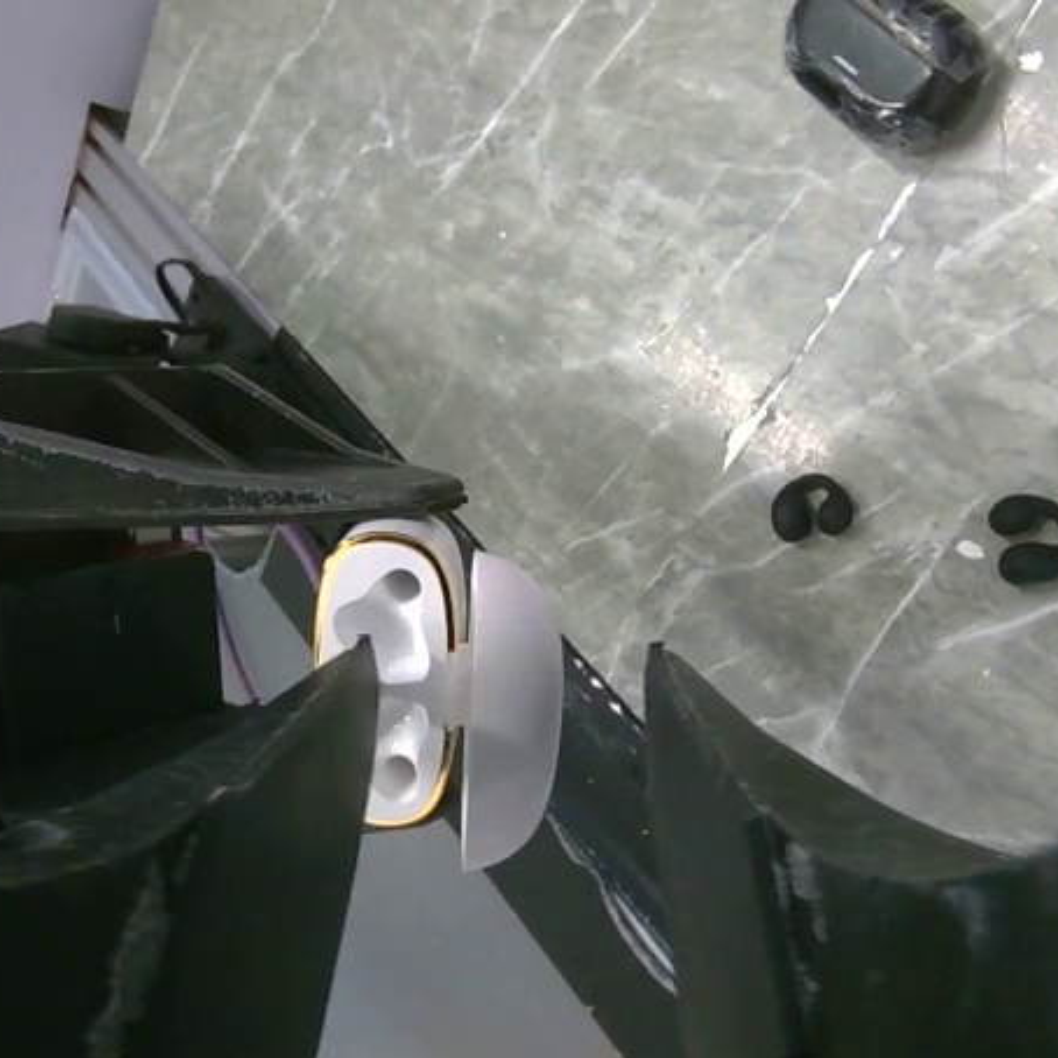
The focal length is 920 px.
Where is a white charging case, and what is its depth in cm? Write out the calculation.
Position in the image: (464, 639)
Endpoints: (439, 523), (439, 805)
Size in pixels = 805 - 523 = 282 px
True size: about 4.9 cm
Depth = focal length * true size / size in pixels = 920 * 4.9 / 282 = 16.0 cm
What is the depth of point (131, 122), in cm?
60.8
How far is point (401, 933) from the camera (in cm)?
47.2
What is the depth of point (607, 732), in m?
0.38
